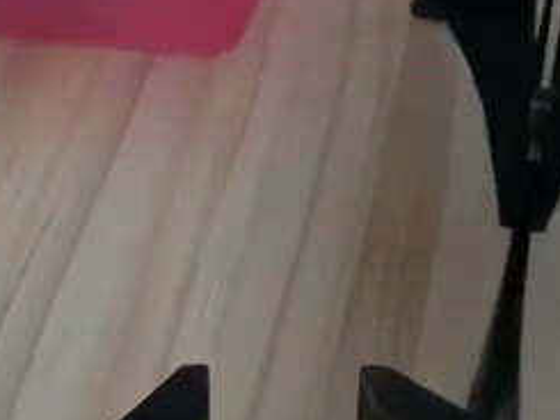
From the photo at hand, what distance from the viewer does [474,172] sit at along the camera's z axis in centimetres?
29.0

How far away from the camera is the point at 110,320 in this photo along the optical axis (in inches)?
11.23

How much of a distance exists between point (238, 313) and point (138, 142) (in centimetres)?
10.1

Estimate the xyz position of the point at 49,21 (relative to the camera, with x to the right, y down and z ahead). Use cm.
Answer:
(-11.3, -9.1, 36.2)

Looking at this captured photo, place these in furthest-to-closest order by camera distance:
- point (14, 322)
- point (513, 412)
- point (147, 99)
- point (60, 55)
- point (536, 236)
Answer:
point (60, 55) → point (147, 99) → point (14, 322) → point (536, 236) → point (513, 412)

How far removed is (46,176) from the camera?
0.332 metres

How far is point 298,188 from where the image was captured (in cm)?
30.1

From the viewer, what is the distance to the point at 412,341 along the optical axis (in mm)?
258

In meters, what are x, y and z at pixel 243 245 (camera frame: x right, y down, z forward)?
(-0.015, 0.014, 0.292)

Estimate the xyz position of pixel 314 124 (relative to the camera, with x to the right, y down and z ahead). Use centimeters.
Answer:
(1.4, -3.5, 31.8)

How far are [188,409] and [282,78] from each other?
0.864 ft

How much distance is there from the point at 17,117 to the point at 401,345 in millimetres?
216

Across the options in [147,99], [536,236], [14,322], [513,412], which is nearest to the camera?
[513,412]

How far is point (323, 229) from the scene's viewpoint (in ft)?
0.949

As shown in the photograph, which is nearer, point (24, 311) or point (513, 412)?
point (513, 412)

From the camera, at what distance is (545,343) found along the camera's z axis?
0.817 feet

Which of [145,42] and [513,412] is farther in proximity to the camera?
[145,42]

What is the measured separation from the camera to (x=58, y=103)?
35.5 centimetres

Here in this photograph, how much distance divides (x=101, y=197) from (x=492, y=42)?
182mm

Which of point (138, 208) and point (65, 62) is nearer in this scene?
point (138, 208)

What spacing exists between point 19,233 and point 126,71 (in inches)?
3.74

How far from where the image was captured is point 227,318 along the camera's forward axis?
0.276 metres

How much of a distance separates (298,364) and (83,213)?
119mm
